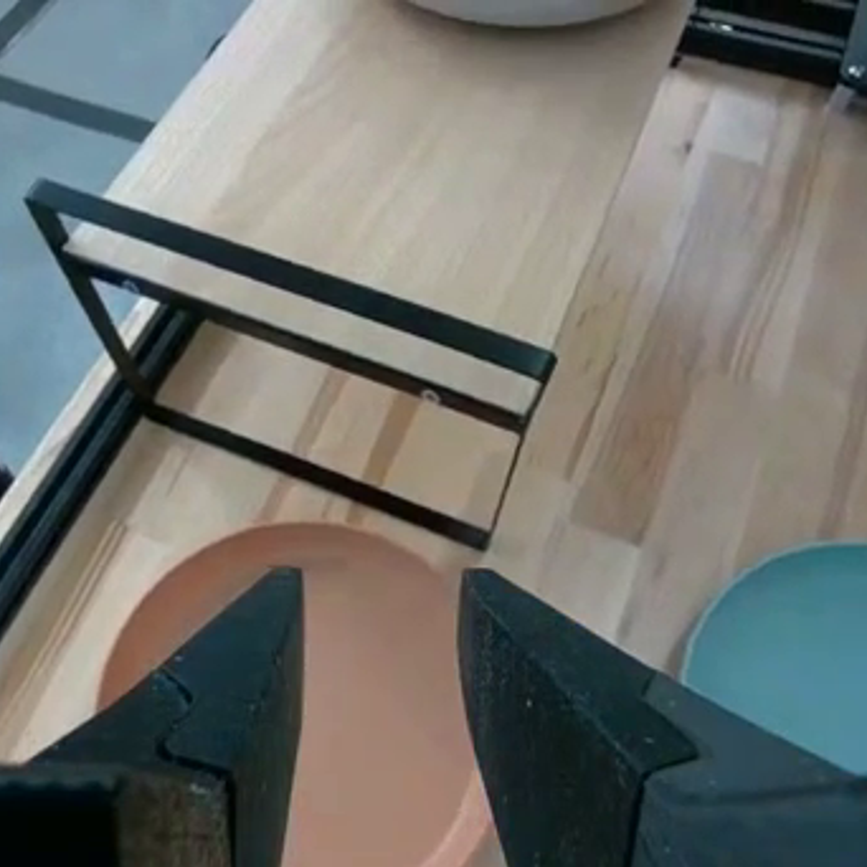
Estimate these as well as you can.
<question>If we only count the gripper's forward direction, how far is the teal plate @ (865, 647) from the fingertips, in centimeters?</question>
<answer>23.3 centimeters</answer>
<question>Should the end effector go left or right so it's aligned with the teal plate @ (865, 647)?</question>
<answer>right</answer>
